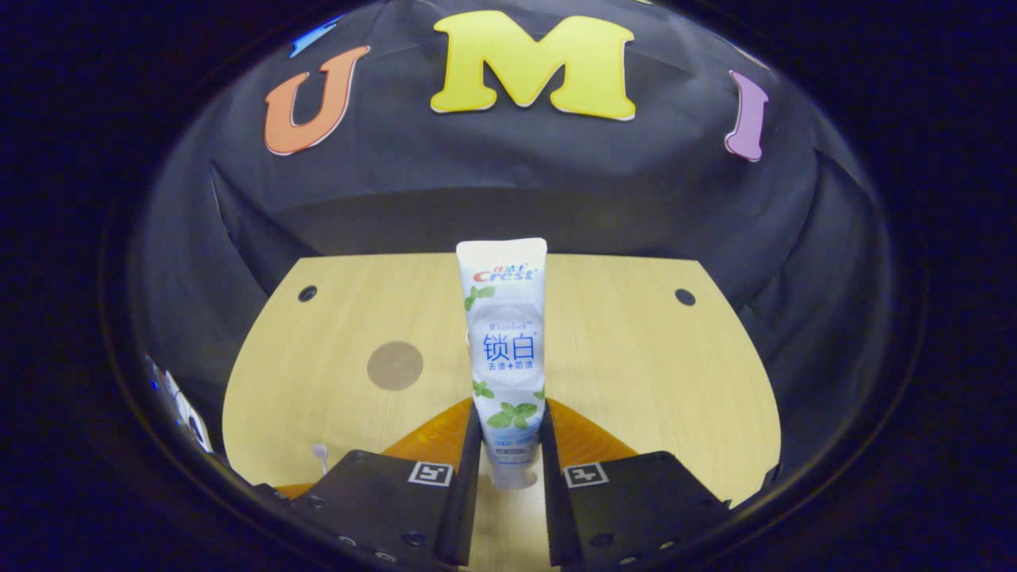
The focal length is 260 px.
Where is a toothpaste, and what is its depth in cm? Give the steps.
Pixel: (499, 263)
Edge pixels: (472, 363), (543, 363)
Size in the image = 543 - 472 = 71 px
Physical size ≈ 3.1 cm
Depth = focal length * physical size / size in the image = 260 * 3.1 / 71 = 11.4 cm
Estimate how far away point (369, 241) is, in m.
0.41
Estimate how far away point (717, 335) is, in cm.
31.4
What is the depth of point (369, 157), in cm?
27.5
